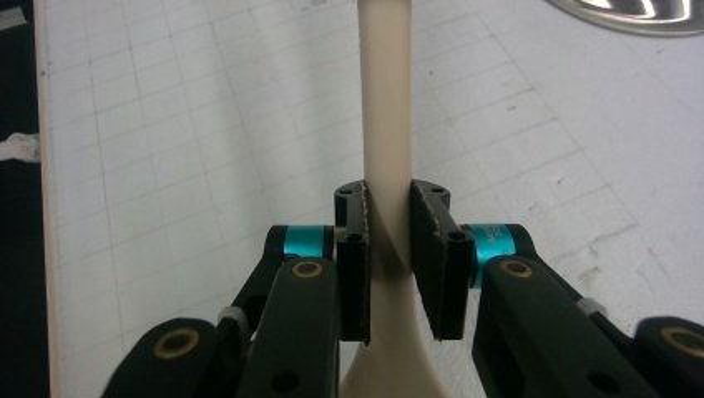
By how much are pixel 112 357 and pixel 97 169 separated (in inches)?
3.55

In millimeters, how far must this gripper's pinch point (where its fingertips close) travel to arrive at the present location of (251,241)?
69

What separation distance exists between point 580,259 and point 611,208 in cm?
2.9

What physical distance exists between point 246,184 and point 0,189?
12.5cm

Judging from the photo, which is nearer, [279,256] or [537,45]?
[279,256]

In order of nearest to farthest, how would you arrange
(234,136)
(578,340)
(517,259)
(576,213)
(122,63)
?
(578,340), (517,259), (576,213), (234,136), (122,63)

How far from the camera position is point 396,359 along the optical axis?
0.328 ft

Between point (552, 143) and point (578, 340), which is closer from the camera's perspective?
point (578, 340)

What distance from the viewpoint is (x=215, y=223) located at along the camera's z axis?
0.526ft

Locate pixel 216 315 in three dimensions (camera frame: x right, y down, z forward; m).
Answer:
(-0.054, 0.047, 0.144)

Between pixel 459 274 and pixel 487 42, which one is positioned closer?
pixel 459 274

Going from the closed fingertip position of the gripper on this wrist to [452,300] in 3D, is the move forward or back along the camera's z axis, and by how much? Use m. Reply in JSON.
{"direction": "back", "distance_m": 0.036}

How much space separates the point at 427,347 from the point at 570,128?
0.122 m

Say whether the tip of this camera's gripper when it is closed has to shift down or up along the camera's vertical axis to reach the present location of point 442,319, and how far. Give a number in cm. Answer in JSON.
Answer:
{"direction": "down", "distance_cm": 1.9}

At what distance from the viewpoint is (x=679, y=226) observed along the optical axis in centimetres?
14.8

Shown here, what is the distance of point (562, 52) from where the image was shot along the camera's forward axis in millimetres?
187

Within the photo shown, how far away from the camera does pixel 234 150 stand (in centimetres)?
17.5

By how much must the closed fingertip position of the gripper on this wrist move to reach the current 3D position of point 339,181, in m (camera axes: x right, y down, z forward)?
(-0.014, -0.014, 0.052)

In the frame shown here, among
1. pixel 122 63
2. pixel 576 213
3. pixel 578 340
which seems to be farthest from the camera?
pixel 122 63

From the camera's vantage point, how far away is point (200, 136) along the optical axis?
0.179 meters

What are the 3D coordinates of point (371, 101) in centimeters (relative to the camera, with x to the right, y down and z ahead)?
(0.5, -2.6, 9.8)

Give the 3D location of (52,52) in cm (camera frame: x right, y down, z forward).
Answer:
(-17.6, -8.6, 21.0)

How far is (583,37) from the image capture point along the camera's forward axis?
0.626ft

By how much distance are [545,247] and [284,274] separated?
0.121 m

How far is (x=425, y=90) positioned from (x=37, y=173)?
19.9 cm

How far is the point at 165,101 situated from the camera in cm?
19.0

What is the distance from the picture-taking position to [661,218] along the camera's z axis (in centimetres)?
15.0
